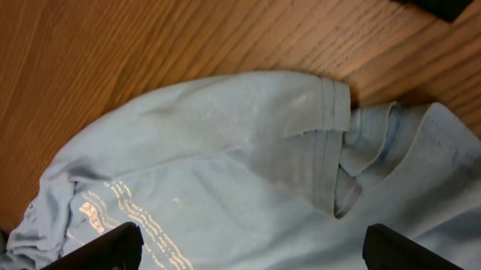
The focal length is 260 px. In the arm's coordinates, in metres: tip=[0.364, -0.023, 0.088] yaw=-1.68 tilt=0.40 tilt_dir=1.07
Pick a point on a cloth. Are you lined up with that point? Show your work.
Cloth: pixel (253, 175)
Where the gripper would land: (295, 169)
Gap right in the picture ~ -0.032 m
Gap up in the picture ~ -0.014 m
Picture right, in the arm's axes = (cos(yaw), sin(yaw)) = (cos(-1.68), sin(-1.68)) = (-0.109, -0.994)
Picture up, in the arm's axes = (-sin(yaw), cos(yaw)) = (0.994, -0.109)
Move = gap right * picture right + gap up * picture up = -0.032 * (-0.109, -0.994) + (-0.014) * (0.994, -0.109) = (-0.010, 0.033) m
New position = tip + move = (0.364, -0.023) + (-0.010, 0.033) = (0.354, 0.010) m
Distance to move = sqrt((-0.010)**2 + 0.033**2) = 0.034 m
Lined up (within 0.02 m)? 0.034 >= 0.02, so no
